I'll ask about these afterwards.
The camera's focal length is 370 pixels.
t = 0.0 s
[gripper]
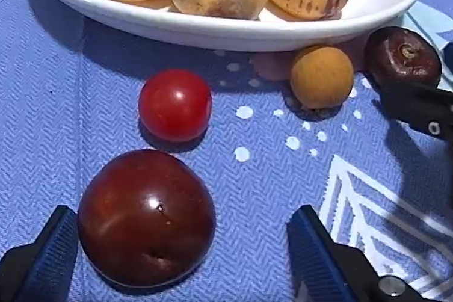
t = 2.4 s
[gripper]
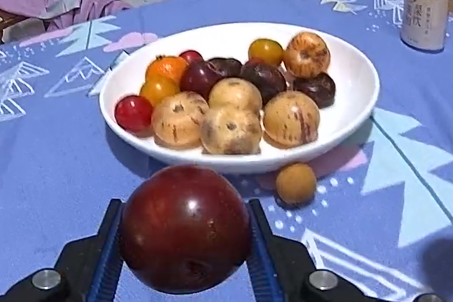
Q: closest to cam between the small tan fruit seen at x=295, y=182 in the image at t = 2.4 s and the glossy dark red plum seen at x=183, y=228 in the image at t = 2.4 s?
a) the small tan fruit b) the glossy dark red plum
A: b)
